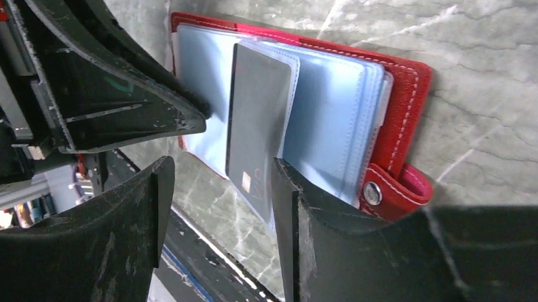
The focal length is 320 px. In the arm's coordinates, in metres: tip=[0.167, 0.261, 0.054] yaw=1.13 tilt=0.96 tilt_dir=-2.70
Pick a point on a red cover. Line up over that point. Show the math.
Red cover: pixel (405, 187)
Spot straight below the gripper: (263, 148)
Offset right in the image ~ 0.067 m
Offset up in the image ~ 0.001 m
Image right, in the arm's axes = (cos(yaw), sin(yaw)) = (cos(1.13), sin(1.13)) = (0.427, 0.904)
Image up, in the arm's axes = (-sin(yaw), cos(yaw)) = (-0.904, 0.427)
Move = offset right * image right + offset up * image up = 0.067 * (0.427, 0.904) + 0.001 * (-0.904, 0.427) = (0.028, 0.061) m
Target = tip + move = (0.167, 0.261) + (0.028, 0.061) = (0.195, 0.322) m
Distance to move = sqrt(0.028**2 + 0.061**2) = 0.067 m
Lined up to begin with (within 0.02 m)? 0.067 >= 0.02, so no
